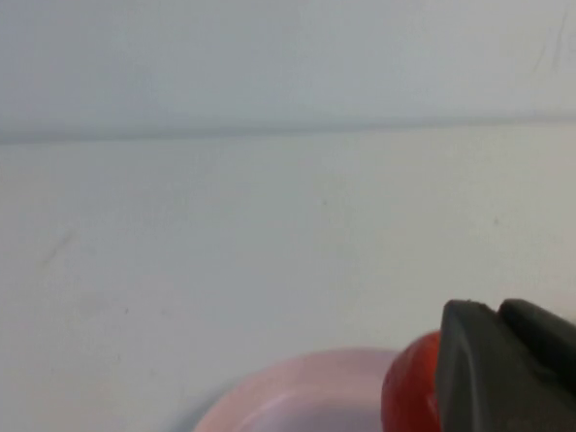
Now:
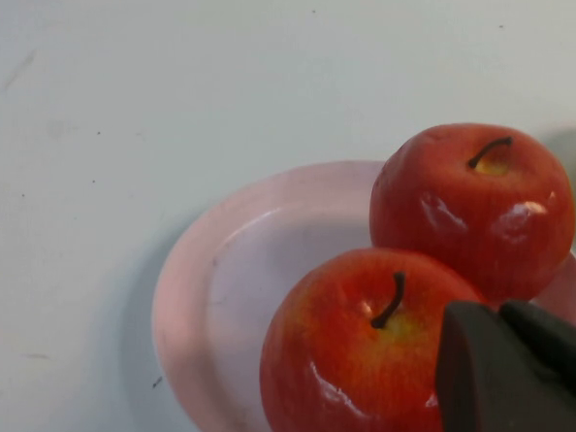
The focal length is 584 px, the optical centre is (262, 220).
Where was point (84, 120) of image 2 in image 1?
[115, 297]
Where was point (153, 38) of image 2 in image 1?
[181, 220]
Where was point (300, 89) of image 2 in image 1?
[312, 273]
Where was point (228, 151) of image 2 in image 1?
[246, 331]
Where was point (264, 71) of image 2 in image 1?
[280, 254]
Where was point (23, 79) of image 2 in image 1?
[62, 255]
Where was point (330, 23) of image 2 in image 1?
[339, 212]
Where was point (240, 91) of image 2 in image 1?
[259, 273]
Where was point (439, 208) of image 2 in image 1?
hidden
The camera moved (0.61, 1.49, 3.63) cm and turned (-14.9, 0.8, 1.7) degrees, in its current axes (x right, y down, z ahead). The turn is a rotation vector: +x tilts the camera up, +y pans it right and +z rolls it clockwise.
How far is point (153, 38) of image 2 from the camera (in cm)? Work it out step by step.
Same point in image 1: (181, 220)
Lens distortion: small
Corrected for the turn = (181, 220) rotated by (14.9, -0.8, -1.7) degrees = (167, 67)
Disparity in y = 67 - 38 = 29 px
Pixels from centre = 67 - 220 = -153 px
Depth = (focal length * move down - pixels from centre * move ahead) / disparity = (584 * 1.49 - (-153) * 3.63) / 29 = (870.16 - (-555.39)) / 29 = 1425.55 / 29 = 49.2 cm
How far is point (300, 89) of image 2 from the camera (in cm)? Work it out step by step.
Same point in image 1: (312, 273)
Lens distortion: small
Corrected for the turn = (312, 273) rotated by (14.9, -0.8, -1.7) degrees = (304, 119)
Disparity in y = 119 - 89 = 30 px
Pixels from centre = 119 - 220 = -101 px
Depth = (focal length * move down - pixels from centre * move ahead) / disparity = (584 * 1.49 - (-101) * 3.63) / 30 = (870.16 - (-366.63)) / 30 = 1236.79 / 30 = 41.2 cm
